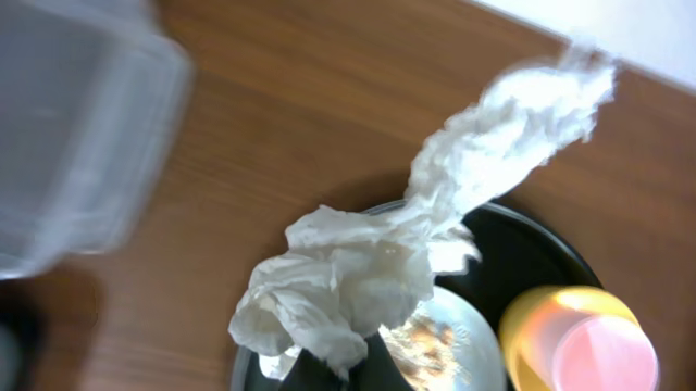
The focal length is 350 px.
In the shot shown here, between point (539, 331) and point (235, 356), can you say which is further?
point (235, 356)

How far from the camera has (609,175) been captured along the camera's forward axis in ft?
1.164

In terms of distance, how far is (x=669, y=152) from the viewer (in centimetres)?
36.2

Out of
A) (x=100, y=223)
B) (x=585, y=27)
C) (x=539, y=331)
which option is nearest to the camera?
(x=539, y=331)

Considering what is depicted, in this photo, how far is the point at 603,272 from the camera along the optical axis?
1.163 feet

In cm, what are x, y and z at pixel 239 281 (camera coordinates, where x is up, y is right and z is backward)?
(-7.6, -9.7, -31.3)

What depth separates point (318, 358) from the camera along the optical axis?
6.4cm

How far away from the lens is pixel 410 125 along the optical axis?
33.1 cm

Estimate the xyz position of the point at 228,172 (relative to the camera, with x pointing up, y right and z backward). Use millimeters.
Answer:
(22, -107, -313)

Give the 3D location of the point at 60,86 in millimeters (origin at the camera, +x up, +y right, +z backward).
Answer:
(93, -243, -294)

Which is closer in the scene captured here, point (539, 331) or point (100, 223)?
point (539, 331)

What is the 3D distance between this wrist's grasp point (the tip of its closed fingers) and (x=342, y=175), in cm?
23.5

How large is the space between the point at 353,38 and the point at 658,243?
37.3 centimetres

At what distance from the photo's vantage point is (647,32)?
31.0 cm

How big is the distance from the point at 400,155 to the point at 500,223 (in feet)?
0.365

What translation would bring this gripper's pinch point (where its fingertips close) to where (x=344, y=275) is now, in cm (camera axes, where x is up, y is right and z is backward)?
(1.2, 0.0, -0.3)

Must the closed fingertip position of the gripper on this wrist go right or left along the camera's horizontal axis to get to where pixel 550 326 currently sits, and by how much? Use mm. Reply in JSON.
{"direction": "right", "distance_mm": 155}

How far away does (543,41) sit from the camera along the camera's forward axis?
0.346 m

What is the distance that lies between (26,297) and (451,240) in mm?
362

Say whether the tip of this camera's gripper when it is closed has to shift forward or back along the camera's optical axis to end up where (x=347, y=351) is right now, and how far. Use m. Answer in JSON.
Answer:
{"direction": "back", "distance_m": 0.028}

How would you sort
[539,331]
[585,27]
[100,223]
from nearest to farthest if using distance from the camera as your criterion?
[539,331] → [100,223] → [585,27]

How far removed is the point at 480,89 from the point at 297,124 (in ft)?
0.585

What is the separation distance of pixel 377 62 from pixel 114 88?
231 millimetres

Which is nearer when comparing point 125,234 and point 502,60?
point 125,234

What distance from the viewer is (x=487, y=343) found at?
12.36 inches

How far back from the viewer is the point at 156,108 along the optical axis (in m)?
0.301

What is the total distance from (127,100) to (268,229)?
0.163 meters
